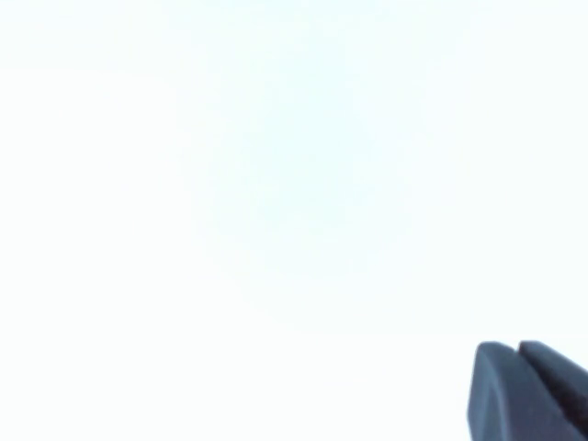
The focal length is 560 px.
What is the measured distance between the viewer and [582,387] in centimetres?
9.4

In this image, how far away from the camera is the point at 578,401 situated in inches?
3.58

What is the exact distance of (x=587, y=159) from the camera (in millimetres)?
321

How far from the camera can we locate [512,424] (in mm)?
86

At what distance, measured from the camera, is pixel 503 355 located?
0.348ft

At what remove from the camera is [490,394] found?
105mm

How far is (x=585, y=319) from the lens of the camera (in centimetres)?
33.1

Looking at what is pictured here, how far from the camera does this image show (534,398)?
90 millimetres
